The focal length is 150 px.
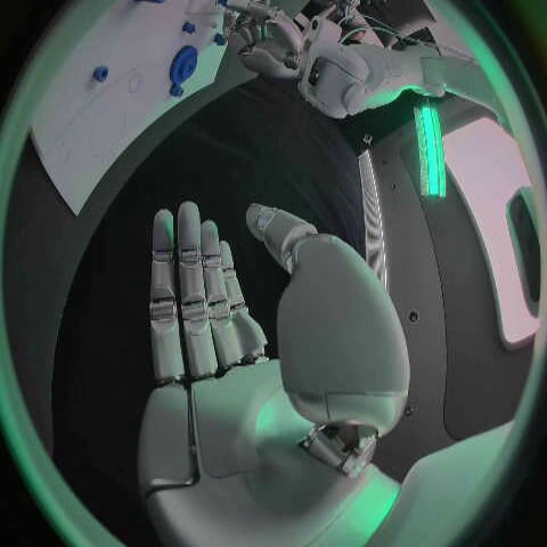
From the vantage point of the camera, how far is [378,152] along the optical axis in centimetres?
201.4

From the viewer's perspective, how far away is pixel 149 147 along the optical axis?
219 millimetres
